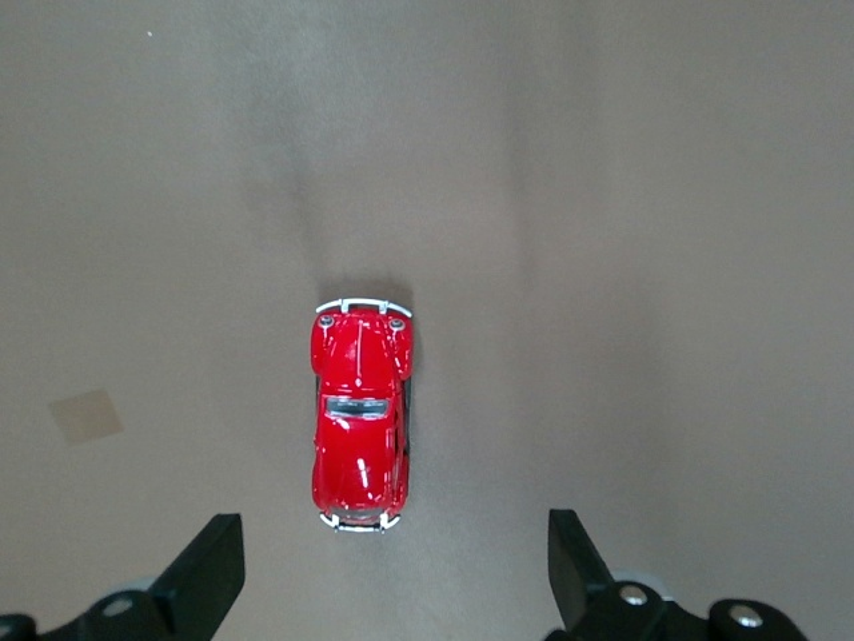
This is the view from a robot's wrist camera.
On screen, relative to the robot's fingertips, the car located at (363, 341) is higher.
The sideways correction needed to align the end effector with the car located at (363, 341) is 18 millimeters left.
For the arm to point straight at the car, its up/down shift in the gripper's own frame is 51 millimeters up.
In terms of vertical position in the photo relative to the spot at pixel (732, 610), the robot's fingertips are further up.
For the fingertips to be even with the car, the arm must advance 60 millimeters.
